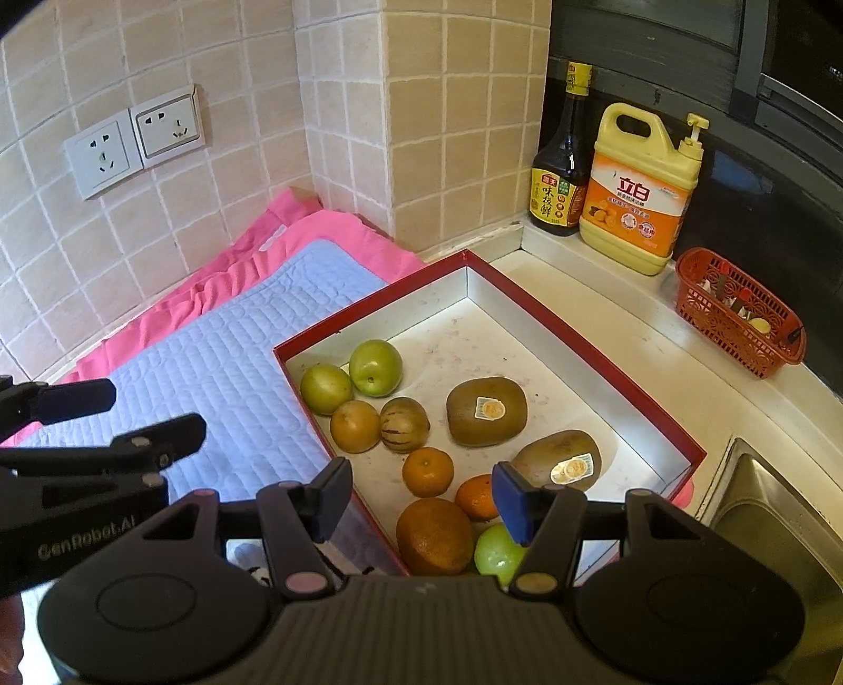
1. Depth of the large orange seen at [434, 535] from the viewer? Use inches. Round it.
Around 10 inches.
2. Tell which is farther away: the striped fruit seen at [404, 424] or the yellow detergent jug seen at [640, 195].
The yellow detergent jug.
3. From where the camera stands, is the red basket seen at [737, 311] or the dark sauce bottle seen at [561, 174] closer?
The red basket.
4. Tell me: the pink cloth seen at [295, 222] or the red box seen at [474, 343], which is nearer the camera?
The red box.
